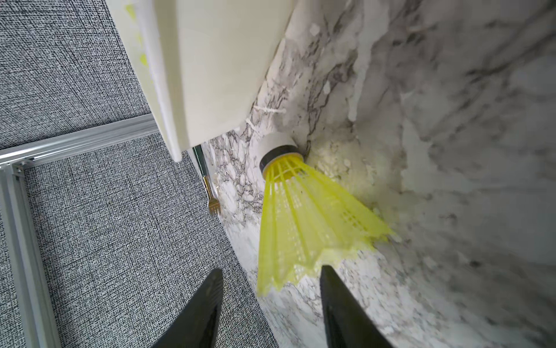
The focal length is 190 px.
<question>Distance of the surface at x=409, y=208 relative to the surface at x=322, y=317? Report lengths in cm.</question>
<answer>It comes to 16 cm.</answer>
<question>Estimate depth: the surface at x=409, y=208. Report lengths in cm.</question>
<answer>Roughly 8 cm from the viewpoint.</answer>
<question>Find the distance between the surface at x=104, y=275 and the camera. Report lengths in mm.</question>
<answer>The depth is 459 mm.</answer>
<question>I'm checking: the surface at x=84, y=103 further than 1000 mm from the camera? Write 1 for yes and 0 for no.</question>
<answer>0</answer>
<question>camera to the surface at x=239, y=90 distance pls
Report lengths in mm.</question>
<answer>It's roughly 115 mm from the lens.</answer>
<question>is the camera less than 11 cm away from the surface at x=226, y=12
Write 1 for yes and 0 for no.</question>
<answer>1</answer>
